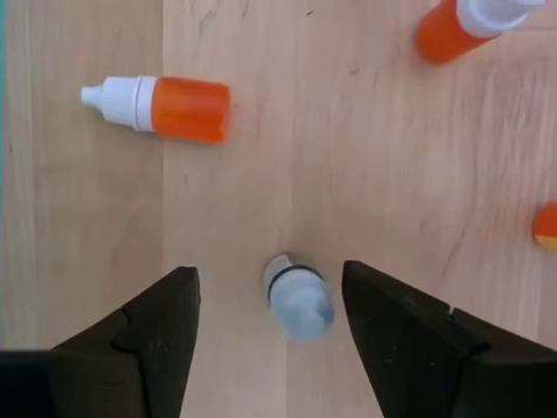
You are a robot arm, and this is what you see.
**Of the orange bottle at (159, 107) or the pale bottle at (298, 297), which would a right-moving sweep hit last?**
the pale bottle

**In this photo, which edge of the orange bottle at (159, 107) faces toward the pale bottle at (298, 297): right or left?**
right

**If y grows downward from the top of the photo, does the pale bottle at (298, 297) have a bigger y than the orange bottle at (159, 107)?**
yes

